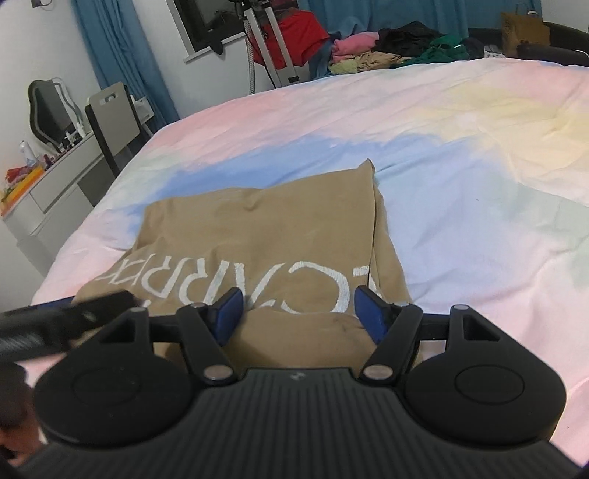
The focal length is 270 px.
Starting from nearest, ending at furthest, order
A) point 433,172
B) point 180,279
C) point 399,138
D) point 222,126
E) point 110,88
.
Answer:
point 180,279
point 433,172
point 399,138
point 222,126
point 110,88

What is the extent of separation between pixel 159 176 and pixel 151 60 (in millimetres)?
1583

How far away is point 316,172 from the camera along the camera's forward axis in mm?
301

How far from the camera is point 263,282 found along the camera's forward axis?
162mm

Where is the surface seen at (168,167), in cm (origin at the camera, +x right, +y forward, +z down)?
(-23.8, 44.8, -11.2)

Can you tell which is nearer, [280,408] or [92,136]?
[280,408]

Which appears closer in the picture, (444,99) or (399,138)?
(399,138)

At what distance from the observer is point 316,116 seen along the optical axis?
42.2 centimetres

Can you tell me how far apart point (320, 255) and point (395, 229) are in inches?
3.05

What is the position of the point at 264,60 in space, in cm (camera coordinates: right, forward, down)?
(-13.9, 93.9, -67.5)

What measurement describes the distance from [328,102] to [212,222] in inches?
13.74

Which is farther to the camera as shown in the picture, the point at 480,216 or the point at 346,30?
the point at 346,30

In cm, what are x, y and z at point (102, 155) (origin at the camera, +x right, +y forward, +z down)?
(-103.4, 112.6, -38.8)

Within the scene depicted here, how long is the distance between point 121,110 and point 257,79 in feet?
2.730

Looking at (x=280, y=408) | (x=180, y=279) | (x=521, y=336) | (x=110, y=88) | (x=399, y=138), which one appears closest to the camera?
(x=280, y=408)

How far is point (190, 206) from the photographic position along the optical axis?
0.779 ft

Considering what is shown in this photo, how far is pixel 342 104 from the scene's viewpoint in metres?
0.426

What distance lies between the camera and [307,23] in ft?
3.220

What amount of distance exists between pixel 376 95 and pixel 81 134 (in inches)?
64.94

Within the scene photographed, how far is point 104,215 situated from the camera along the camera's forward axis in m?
0.398

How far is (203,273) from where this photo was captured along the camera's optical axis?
17.7cm

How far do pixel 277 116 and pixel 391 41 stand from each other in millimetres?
964

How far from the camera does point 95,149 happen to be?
1.067m
